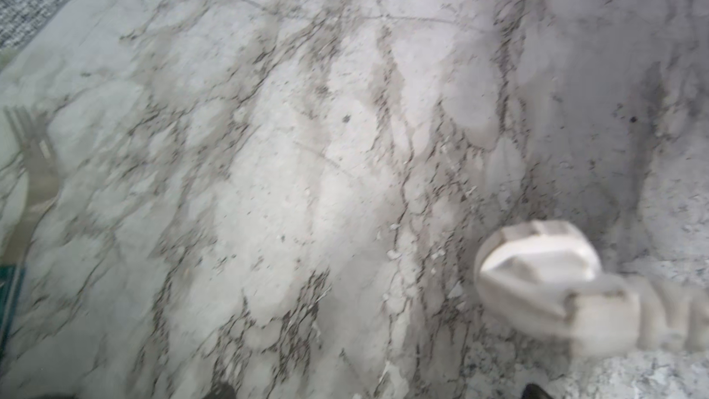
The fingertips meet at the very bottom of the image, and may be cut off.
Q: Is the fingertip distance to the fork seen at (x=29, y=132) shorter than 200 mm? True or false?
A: False.
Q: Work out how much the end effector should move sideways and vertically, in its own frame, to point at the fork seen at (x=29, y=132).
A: Left: 260 mm, up: 54 mm.
